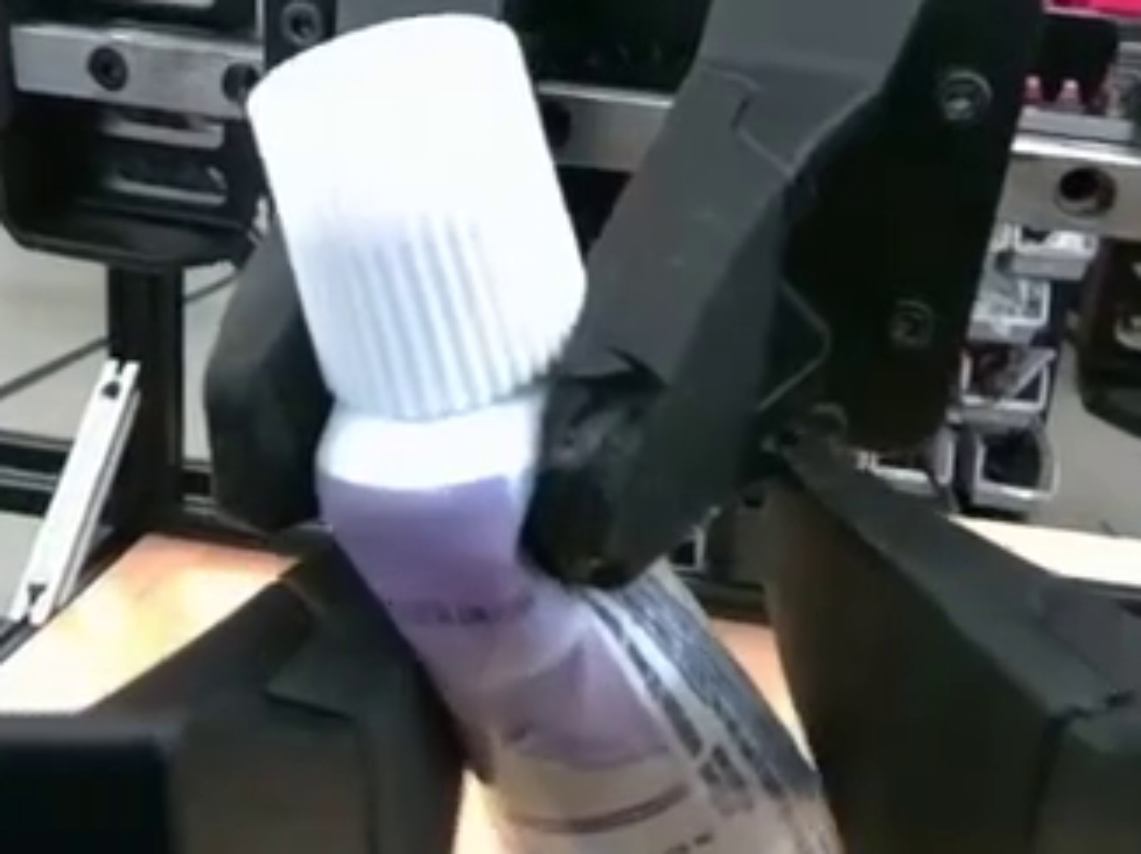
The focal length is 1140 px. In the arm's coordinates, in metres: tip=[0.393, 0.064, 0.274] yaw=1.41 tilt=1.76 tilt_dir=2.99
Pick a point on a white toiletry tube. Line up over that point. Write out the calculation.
White toiletry tube: at (635, 757)
Going straight down, the gripper lands at: (615, 481)
Error right in the image ≈ -0.001 m
Error up in the image ≈ -0.036 m
Image right, in the arm's axes = (cos(yaw), sin(yaw)) = (cos(1.41), sin(1.41)) = (0.160, 0.987)
Image up, in the arm's axes = (-sin(yaw), cos(yaw)) = (-0.987, 0.160)
Move = error right * image right + error up * image up = -0.001 * (0.160, 0.987) + (-0.036) * (-0.987, 0.160) = (0.035, -0.007) m
New position = tip + move = (0.393, 0.064) + (0.035, -0.007) = (0.428, 0.057) m
Distance to move = sqrt(0.035^2 + (-0.007)^2) = 0.036 m
Already lined up (within 0.02 m)? 0.036 >= 0.02, so no
